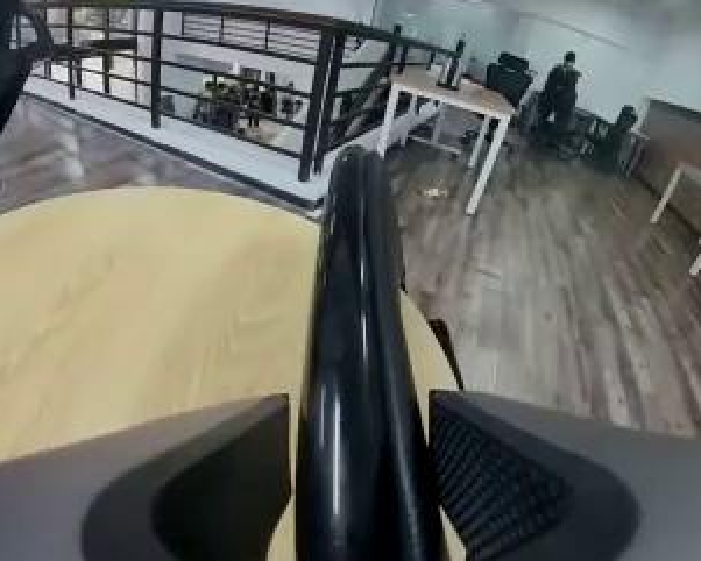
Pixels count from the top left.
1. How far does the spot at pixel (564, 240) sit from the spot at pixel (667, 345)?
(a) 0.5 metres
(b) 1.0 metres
(b) 1.0 metres
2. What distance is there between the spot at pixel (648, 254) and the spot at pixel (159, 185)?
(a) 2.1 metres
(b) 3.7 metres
(b) 3.7 metres
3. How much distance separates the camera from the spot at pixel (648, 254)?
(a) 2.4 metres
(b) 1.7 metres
(a) 2.4 metres
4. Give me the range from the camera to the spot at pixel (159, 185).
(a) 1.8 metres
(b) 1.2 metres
(a) 1.8 metres
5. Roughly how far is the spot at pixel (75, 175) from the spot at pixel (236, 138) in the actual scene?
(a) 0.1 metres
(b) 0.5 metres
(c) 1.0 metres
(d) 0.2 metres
(c) 1.0 metres
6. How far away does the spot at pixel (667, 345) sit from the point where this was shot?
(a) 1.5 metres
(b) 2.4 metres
(a) 1.5 metres
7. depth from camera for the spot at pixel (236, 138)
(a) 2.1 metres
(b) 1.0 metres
(a) 2.1 metres
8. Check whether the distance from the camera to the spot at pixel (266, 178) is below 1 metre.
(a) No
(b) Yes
(a) No
